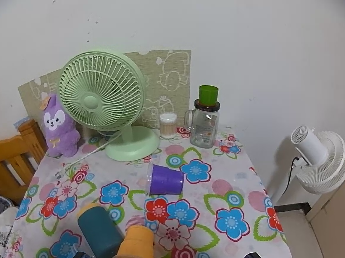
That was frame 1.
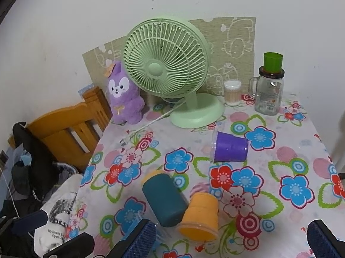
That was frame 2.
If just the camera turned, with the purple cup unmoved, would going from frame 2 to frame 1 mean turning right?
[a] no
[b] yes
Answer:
b
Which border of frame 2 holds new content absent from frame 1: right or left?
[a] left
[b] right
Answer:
a
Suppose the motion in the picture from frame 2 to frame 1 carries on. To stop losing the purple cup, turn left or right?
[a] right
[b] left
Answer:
b
